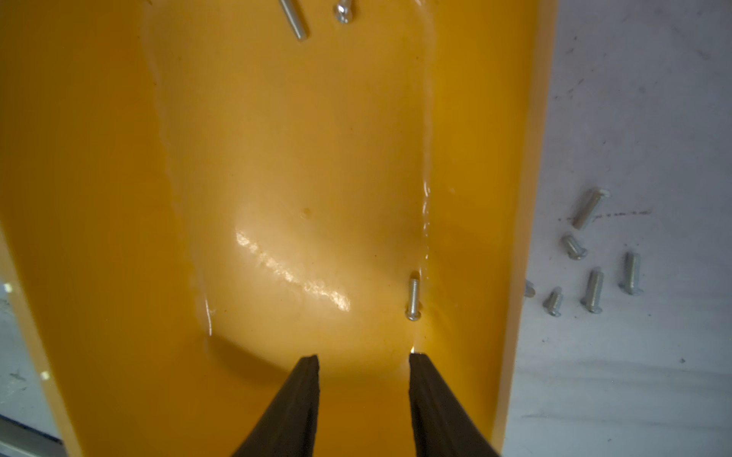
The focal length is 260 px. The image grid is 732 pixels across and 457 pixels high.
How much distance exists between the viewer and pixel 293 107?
131 mm

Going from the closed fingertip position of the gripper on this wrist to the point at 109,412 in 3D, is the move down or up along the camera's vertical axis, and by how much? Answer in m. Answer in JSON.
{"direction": "down", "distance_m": 0.022}

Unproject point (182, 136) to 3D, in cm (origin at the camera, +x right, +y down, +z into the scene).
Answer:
(-9.2, -4.3, 13.2)

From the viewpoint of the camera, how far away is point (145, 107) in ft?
0.40

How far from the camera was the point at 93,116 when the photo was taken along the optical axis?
3.96 inches

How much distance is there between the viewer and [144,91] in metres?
0.12

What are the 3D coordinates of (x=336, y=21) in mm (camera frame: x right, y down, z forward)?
(-12, -90, 122)

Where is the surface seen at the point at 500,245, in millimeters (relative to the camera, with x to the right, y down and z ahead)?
(49, 7, 90)

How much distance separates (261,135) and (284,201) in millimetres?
34

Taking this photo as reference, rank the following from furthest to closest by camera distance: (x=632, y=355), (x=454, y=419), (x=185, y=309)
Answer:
(x=632, y=355) > (x=185, y=309) > (x=454, y=419)

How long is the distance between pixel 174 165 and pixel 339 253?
0.10 metres

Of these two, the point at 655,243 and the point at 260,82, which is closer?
the point at 260,82

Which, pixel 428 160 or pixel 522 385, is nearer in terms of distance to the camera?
pixel 428 160

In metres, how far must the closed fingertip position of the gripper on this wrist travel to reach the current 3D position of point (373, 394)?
0.08

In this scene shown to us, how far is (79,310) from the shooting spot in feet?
0.32

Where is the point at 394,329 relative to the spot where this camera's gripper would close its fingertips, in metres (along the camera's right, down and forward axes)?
(0.020, 0.010, 0.064)

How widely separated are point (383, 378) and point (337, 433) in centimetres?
3.9

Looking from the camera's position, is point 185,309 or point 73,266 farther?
point 185,309

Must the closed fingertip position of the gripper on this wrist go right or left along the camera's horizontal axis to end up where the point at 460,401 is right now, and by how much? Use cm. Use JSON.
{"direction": "right", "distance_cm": 4.6}

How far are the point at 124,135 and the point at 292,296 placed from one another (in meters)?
0.11

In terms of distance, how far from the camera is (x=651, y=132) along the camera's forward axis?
0.14 metres

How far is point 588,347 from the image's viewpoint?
6.77 inches

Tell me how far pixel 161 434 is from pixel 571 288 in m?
0.24

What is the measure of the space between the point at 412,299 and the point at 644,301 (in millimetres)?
153

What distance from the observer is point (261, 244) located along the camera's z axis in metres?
0.15

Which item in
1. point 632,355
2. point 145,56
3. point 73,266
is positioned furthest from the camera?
point 632,355

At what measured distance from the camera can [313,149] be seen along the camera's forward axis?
136 mm
